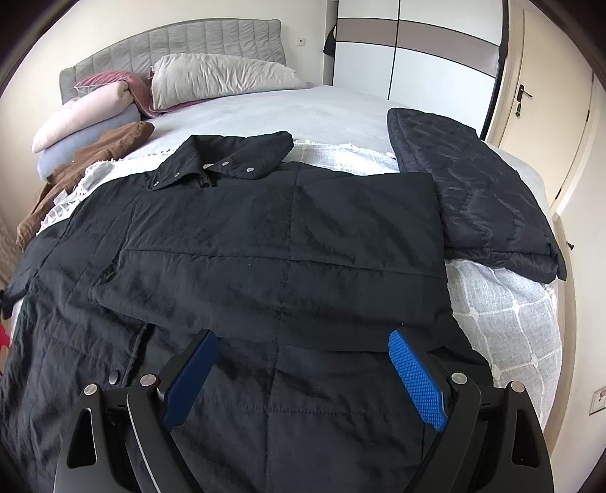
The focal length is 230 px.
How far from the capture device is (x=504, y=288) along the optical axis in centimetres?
20.8

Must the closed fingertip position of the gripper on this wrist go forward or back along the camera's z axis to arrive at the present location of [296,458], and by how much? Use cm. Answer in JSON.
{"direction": "back", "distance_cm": 2.1}

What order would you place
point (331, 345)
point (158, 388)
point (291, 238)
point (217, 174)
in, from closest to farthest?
point (158, 388), point (331, 345), point (291, 238), point (217, 174)

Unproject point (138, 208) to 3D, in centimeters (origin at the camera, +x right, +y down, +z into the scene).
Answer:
(-21.0, -7.5, 23.5)

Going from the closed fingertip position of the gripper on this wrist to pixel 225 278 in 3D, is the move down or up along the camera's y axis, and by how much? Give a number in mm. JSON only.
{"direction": "up", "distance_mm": 28}

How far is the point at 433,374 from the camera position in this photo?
72mm

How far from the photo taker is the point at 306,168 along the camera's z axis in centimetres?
32.7

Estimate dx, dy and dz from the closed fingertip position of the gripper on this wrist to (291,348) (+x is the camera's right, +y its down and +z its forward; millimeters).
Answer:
(-10, 20, 27)

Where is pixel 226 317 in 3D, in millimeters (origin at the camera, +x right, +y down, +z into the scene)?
(-57, 36, 162)

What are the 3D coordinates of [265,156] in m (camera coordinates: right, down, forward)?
(-0.061, -0.174, 0.333)

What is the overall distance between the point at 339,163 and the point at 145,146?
61.5 cm

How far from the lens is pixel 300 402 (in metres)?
0.132

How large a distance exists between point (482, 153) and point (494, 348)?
42.4cm

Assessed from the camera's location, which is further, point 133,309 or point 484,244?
point 484,244

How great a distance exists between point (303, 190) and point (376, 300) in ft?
0.490

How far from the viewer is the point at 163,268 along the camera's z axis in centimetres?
18.2

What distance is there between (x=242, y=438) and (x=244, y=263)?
132 mm

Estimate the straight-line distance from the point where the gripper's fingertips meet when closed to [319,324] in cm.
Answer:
2.9

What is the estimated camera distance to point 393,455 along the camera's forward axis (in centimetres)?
10.2

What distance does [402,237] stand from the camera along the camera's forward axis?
0.192 m

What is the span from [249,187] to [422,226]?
0.640 feet

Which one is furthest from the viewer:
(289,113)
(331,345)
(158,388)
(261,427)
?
(289,113)

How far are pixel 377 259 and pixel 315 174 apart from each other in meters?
0.163

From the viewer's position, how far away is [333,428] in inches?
4.70

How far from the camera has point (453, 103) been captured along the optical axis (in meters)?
1.169

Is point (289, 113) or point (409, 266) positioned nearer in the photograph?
point (409, 266)

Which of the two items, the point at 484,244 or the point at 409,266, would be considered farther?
the point at 484,244
